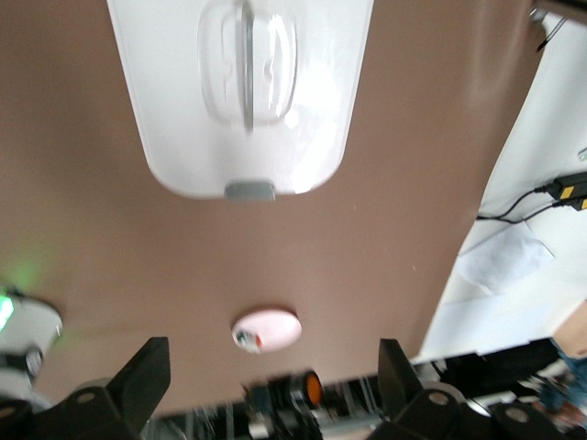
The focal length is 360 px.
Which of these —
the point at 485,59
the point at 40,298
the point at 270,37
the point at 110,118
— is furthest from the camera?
the point at 40,298

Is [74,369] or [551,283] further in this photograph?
[551,283]

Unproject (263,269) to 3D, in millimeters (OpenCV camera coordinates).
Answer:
(-73, 103, 797)

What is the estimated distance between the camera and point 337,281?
877 mm

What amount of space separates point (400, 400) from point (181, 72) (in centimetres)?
33.9

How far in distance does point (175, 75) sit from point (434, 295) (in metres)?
0.903

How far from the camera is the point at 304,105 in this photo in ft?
1.284

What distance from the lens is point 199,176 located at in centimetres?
42.6

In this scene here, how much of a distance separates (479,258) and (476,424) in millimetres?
926

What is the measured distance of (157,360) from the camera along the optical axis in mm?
137

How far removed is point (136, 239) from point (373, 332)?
745 millimetres

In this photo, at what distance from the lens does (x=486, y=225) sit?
0.833 m

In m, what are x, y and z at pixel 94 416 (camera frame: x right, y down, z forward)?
(-0.055, 0.052, 0.095)

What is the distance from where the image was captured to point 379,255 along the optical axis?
83.5cm

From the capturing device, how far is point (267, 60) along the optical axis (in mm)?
352

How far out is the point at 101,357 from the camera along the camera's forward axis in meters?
0.918

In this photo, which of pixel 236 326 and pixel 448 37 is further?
pixel 236 326

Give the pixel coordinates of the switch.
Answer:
(312, 390)
